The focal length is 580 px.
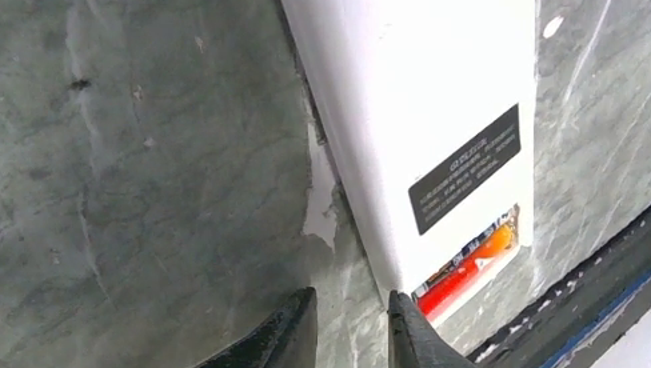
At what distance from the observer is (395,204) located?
129 mm

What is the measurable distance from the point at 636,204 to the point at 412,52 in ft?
0.727

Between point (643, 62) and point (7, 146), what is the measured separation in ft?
0.685

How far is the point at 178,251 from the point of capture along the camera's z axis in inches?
4.77

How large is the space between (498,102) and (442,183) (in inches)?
0.90

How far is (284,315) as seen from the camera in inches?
4.69

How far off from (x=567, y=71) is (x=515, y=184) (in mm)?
50

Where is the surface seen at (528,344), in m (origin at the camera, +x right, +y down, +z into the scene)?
(0.102, 0.080, 0.275)

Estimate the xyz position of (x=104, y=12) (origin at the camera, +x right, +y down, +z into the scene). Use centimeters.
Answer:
(-3.3, -2.6, 9.3)

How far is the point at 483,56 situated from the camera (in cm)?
12.3

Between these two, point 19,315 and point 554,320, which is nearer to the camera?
point 19,315

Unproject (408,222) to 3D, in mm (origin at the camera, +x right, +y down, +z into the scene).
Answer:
(20, 9, 135)

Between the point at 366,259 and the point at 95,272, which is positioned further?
the point at 366,259

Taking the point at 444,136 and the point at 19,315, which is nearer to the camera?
the point at 19,315

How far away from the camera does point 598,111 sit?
20.5cm

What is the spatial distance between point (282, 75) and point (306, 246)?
0.149ft

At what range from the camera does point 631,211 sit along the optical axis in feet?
0.914

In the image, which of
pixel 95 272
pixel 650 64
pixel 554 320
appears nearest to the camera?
pixel 95 272

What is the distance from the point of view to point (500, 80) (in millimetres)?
130

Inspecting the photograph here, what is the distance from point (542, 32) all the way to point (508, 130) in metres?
0.040

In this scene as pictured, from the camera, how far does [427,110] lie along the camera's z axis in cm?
12.0

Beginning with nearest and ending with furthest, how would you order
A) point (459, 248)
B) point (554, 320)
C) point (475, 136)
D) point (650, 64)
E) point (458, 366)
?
1. point (458, 366)
2. point (475, 136)
3. point (459, 248)
4. point (650, 64)
5. point (554, 320)

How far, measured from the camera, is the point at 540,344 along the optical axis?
0.936ft
